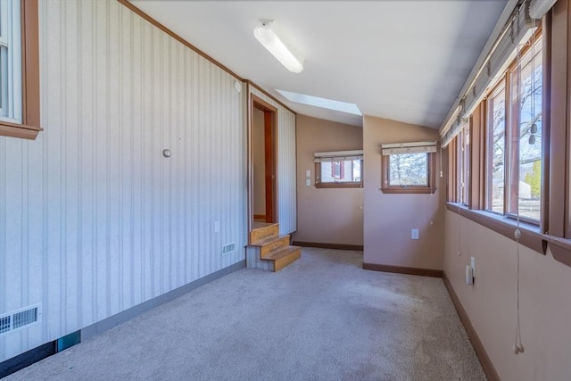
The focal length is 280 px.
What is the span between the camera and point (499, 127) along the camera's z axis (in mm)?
1779

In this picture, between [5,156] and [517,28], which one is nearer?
[517,28]

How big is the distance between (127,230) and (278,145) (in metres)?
2.88

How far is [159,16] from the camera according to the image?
96.0 inches

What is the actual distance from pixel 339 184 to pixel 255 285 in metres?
2.56

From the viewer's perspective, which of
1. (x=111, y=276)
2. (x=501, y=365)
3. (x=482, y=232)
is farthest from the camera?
(x=111, y=276)

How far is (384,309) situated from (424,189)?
1684 mm

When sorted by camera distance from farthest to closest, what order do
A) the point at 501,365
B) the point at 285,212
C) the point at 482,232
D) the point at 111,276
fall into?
the point at 285,212 → the point at 111,276 → the point at 482,232 → the point at 501,365

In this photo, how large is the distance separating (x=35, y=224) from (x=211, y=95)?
82.9 inches

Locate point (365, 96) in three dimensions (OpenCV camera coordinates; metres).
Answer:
(0.83, -0.97, 2.95)

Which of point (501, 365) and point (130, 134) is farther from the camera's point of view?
point (130, 134)

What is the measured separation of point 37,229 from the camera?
1.75 metres

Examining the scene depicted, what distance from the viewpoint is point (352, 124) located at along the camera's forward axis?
4.91m

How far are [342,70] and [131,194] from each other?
2.04 m

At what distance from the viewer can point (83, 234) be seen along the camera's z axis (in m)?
1.99

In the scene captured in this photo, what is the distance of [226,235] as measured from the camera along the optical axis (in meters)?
3.51

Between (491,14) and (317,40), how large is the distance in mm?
1067

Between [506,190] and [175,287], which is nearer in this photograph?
[506,190]

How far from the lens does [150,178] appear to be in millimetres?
2510

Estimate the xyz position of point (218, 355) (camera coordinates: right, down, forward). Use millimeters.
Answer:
(-428, 1048, 1809)

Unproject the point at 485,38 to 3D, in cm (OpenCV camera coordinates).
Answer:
(99, -75, 140)

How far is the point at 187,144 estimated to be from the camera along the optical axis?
2936 mm

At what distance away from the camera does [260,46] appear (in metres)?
2.55
